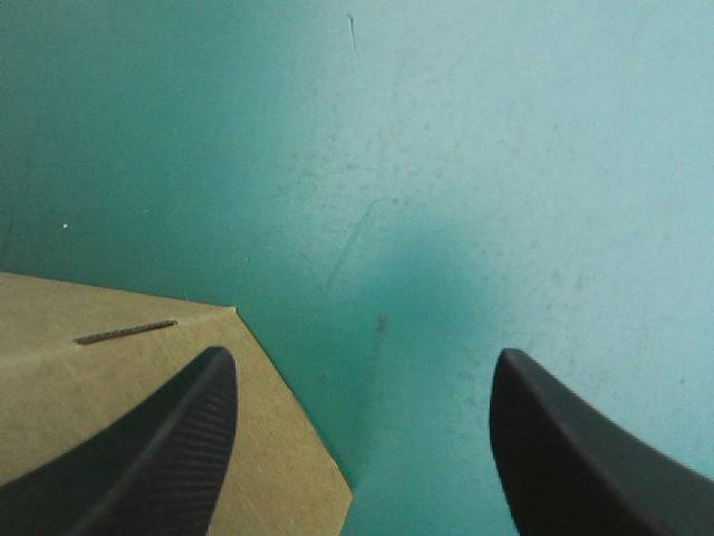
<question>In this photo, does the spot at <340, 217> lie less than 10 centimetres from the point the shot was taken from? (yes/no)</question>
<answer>no</answer>
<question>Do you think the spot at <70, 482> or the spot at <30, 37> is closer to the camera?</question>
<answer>the spot at <70, 482></answer>
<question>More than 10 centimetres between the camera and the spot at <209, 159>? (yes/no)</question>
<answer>yes</answer>
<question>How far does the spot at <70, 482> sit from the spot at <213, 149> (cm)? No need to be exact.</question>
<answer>21 centimetres</answer>
